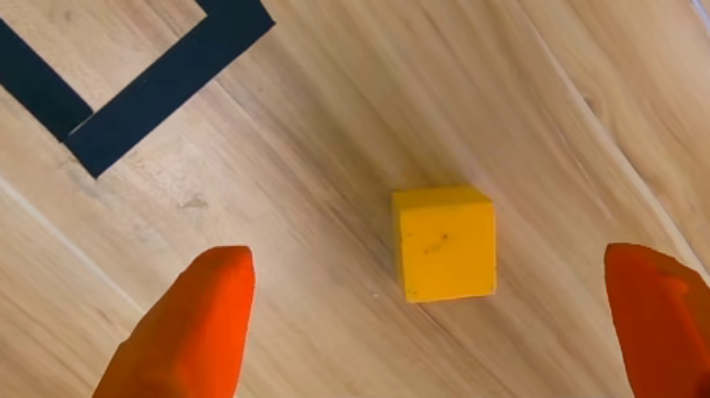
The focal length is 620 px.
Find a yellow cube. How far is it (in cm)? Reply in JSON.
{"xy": [445, 226], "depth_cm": 24.9}
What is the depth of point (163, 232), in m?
0.271
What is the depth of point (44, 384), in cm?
28.1
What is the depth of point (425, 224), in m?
0.248
